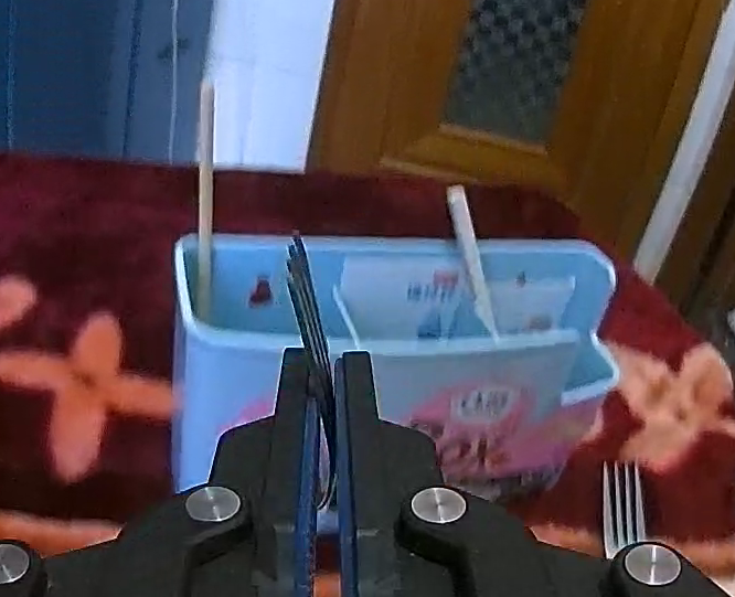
Q1. What's the camera depth reading for the metal fork at 310,298, in centimeters? Roughly is fine.
A1. 14 centimeters.

Q2. Can you see whether pixel 597,211 or pixel 123,393 is farther from the camera?
A2. Pixel 597,211.

Q3. For this image, is pixel 124,199 less than 22 centimeters away from the camera? True or false?
A3. False.

Q4. What's the camera's distance to the light blue utensil box at 391,353, in centimeters? Roughly is fine.
A4. 22 centimeters.

Q5. Where along the depth axis is the wooden chopstick at 205,199, counting from the camera, in centimeters? Roughly is fine.
A5. 24 centimeters.

Q6. Please compute the straight-line distance between the metal fork at 310,298 and the wooden chopstick at 205,199. Answer in centimeters. Roughly is fine.
A6. 12 centimeters.

